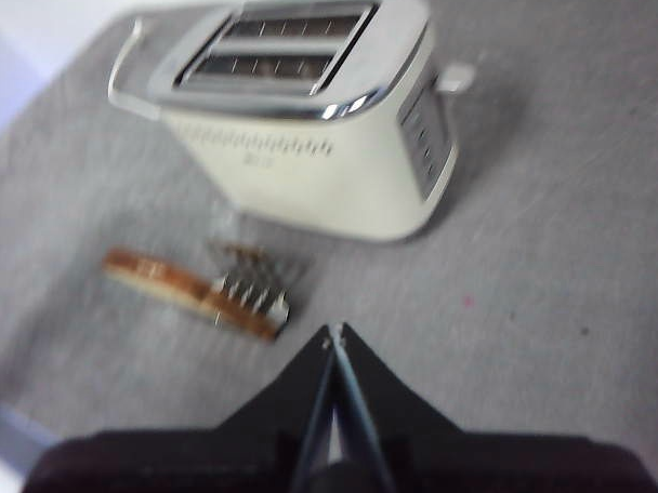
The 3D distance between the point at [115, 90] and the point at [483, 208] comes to 67.8 centimetres.
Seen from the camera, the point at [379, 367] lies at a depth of 10.4 centimetres.
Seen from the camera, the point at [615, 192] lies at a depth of 43.0 centimetres.
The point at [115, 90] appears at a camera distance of 84.3 centimetres.
